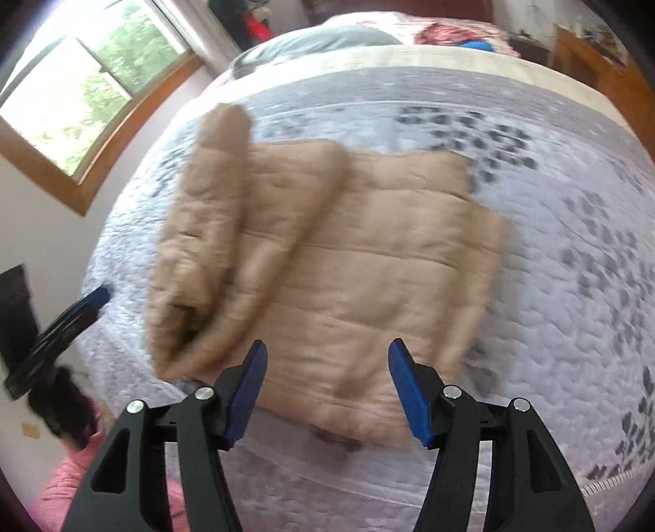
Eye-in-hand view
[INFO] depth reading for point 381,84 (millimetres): 360
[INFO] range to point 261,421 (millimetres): 227
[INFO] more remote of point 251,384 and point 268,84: point 268,84
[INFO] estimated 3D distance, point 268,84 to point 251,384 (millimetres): 744
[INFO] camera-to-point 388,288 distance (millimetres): 192
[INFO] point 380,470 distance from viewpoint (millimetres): 177
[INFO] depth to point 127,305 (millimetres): 394
